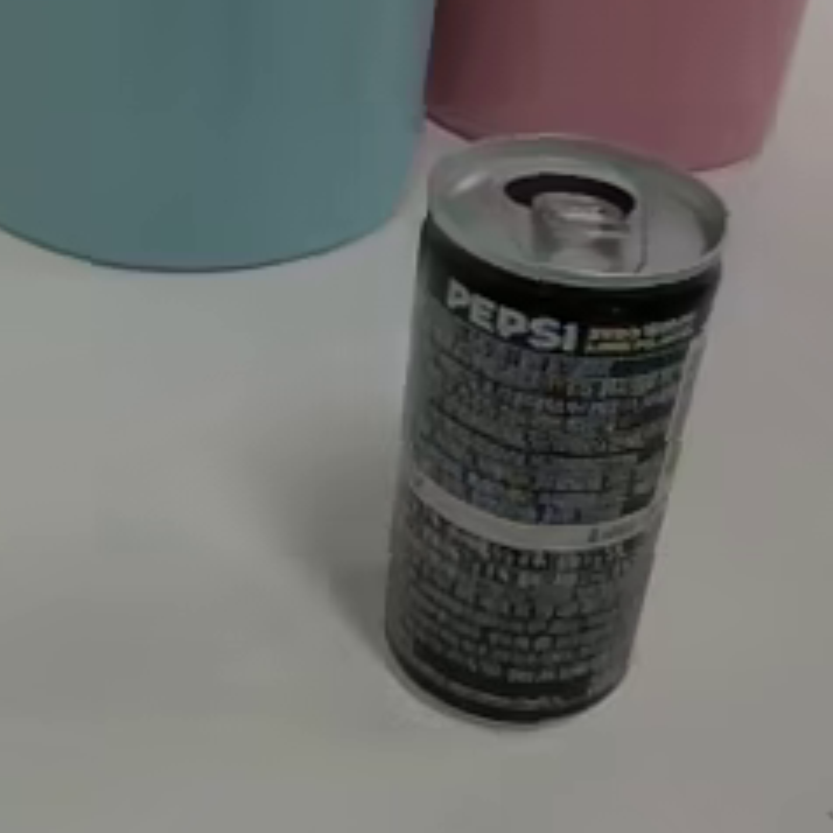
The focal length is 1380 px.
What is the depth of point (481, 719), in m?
0.270
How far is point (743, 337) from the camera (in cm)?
40.8
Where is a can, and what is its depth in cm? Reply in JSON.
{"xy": [540, 435], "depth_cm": 23.3}
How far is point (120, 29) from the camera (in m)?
0.369
